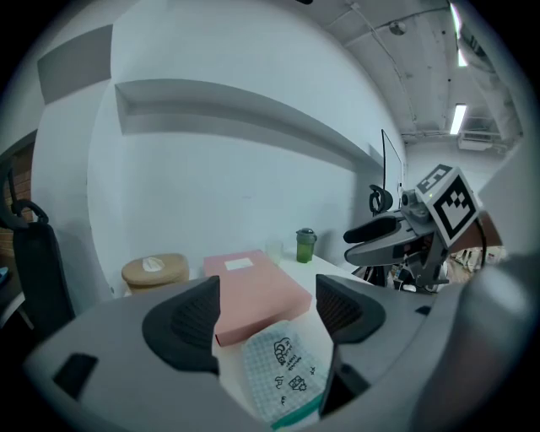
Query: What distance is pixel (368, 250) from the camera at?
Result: 5.5 inches
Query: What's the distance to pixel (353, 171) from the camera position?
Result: 42.8 inches
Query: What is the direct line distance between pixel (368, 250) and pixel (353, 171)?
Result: 50.2 inches
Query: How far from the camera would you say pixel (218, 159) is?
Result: 20.5 inches
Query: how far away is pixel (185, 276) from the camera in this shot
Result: 13.5 inches
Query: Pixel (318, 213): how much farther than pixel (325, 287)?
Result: 32.7 inches
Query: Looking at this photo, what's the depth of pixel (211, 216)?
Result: 21.7 inches
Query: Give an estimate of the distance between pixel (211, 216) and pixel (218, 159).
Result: 10.3 inches
